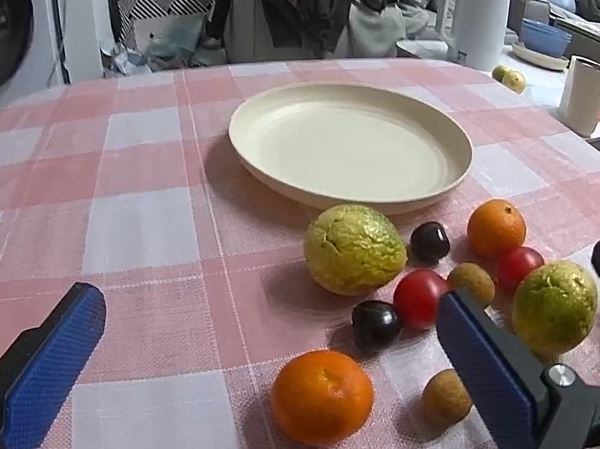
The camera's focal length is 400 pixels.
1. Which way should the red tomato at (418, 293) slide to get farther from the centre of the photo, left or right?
right
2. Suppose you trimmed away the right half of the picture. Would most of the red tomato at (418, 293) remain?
no
